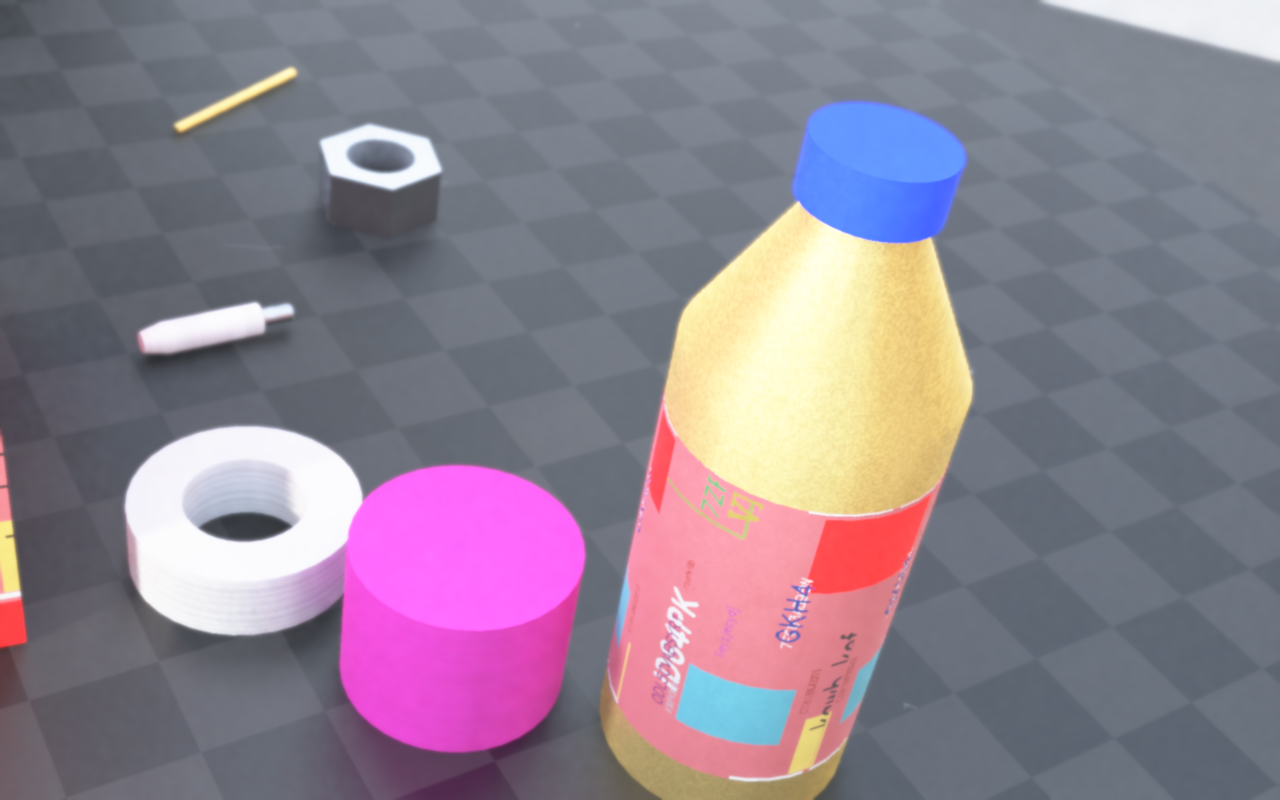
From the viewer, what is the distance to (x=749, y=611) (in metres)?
0.325

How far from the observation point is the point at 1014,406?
51.9 centimetres

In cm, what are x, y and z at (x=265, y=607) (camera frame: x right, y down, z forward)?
(-9.3, 5.2, 38.4)

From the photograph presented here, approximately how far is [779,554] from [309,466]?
153 millimetres

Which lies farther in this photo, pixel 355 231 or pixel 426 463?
pixel 355 231

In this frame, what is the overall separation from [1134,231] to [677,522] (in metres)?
0.374

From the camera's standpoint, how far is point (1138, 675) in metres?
0.427

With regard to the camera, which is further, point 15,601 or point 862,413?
point 15,601

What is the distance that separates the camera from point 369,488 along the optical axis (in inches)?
17.22

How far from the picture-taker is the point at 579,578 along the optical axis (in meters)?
0.363

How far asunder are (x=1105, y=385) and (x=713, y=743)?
0.251 metres

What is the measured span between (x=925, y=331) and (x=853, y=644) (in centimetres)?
7.7

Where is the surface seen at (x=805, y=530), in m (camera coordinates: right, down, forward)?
(0.033, 0.026, 0.309)

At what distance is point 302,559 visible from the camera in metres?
0.385

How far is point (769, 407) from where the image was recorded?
298mm

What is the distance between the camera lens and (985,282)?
581 mm

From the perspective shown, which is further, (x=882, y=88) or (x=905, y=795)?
(x=882, y=88)
